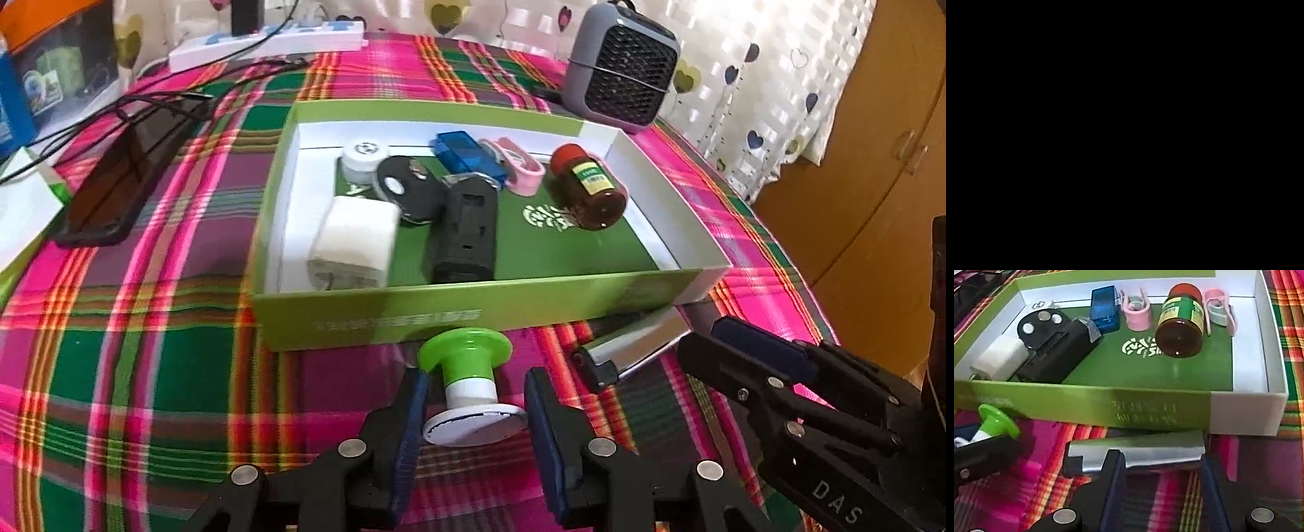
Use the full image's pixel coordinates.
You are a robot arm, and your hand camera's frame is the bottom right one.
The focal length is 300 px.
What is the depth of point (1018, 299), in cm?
28.0
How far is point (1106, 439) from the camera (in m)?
0.161
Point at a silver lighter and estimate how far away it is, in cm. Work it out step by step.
Position in the image: (1138, 454)
Edge pixels: (1064, 459), (1204, 445)
Apparent size = √((1204 - 1064)² + (459 - 445)²) = 141 px
Real size ≈ 7.4 cm
Depth = focal length × real size / apparent size = 300 × 7.4 / 141 = 15.7 cm
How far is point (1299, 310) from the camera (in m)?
0.235
